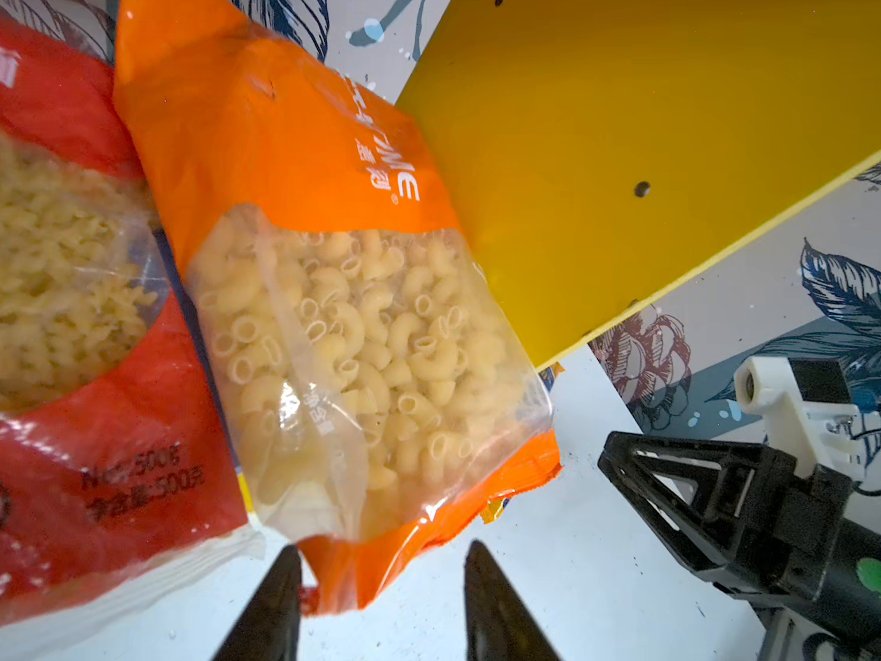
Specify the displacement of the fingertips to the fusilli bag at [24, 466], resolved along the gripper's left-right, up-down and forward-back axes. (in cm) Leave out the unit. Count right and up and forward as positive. (-8.5, +1.7, +1.2)
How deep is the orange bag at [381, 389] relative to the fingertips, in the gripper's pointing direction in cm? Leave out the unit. 6.9
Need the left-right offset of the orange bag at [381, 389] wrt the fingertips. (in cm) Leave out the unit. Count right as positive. +0.2
